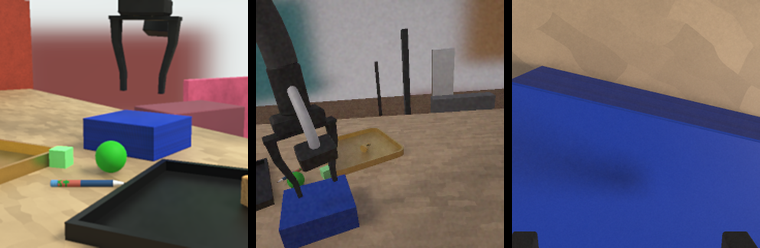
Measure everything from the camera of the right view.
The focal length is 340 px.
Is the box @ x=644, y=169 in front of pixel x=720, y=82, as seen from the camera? yes
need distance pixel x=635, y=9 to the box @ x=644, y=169 Straight line: 7.9 centimetres.
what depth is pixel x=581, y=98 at Close to 12.9 centimetres.
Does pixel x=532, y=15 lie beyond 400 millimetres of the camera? no
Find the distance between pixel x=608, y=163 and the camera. Its depth is about 13.5 centimetres.
